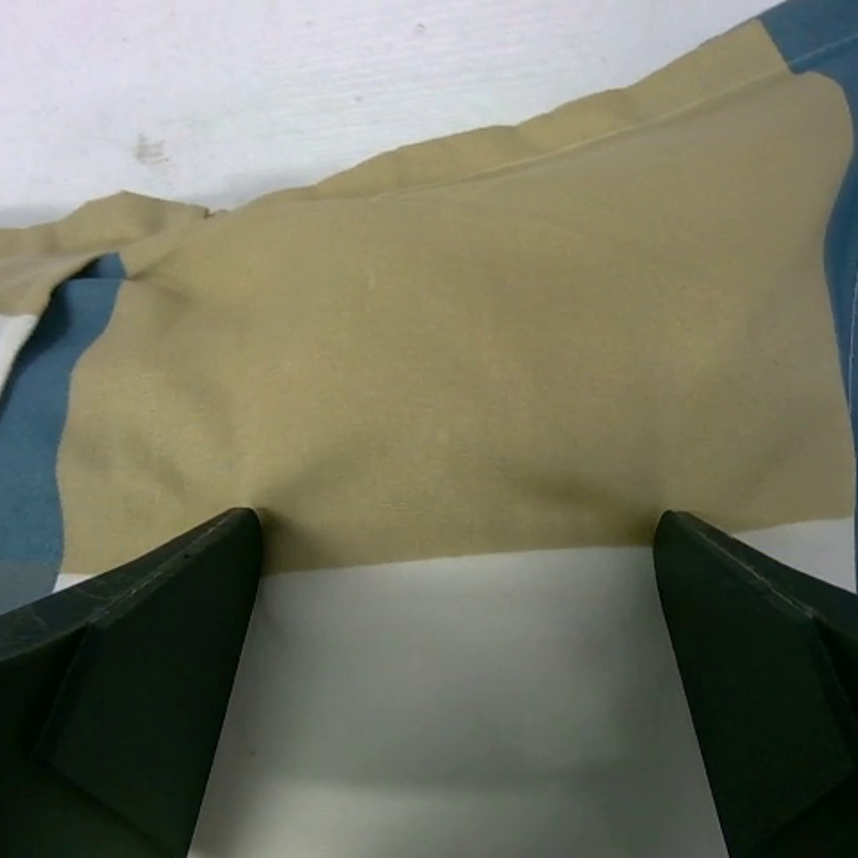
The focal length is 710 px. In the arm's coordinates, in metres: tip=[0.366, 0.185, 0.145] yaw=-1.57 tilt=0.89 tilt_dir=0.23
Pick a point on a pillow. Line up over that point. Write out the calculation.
Pillow: pixel (624, 308)
Spot straight below the gripper: (445, 515)
Error right in the image ~ 0.036 m
Error up in the image ~ 0.043 m
Image right, in the arm's axes = (cos(yaw), sin(yaw)) = (cos(-1.57), sin(-1.57)) = (0.001, -1.000)
Image up, in the arm's axes = (-sin(yaw), cos(yaw)) = (1.000, 0.001)
Move = error right * image right + error up * image up = 0.036 * (0.001, -1.000) + 0.043 * (1.000, 0.001) = (0.043, -0.036) m
Target = tip + move = (0.366, 0.185) + (0.043, -0.036) = (0.409, 0.149) m
Length of the move = sqrt(0.043**2 + (-0.036)**2) = 0.056 m
Lined up before the move (within 0.02 m)? 0.056 >= 0.02, so no
